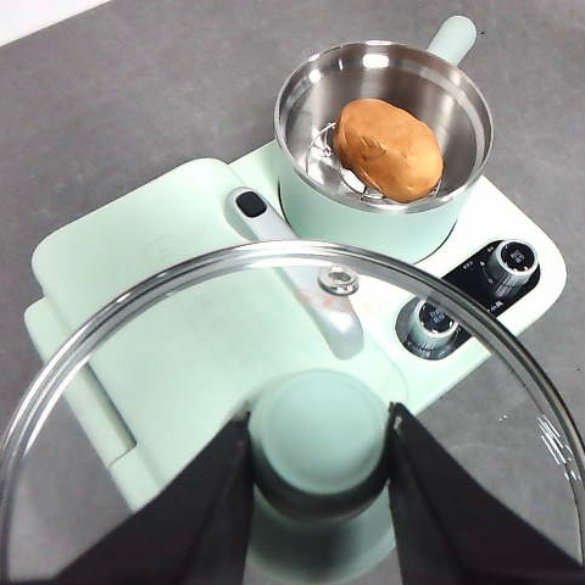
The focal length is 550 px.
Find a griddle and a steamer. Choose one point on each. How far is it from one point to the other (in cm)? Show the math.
Griddle: pixel (183, 354), depth ≈ 36.5 cm
Steamer: pixel (347, 226), depth ≈ 39.0 cm
Offset across the image ≈ 14.1 cm
Depth offset = 39.0 - 36.5 = 2.5 cm
Distance = sqrt(offset across the image^2 + depth offset^2) = sqrt(14.1^2 + 2.5^2) = 14.3 cm
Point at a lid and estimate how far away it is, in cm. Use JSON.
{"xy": [165, 404], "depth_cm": 35.3}
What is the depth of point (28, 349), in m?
0.45
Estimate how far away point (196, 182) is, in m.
0.43
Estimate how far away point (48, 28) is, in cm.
61.0
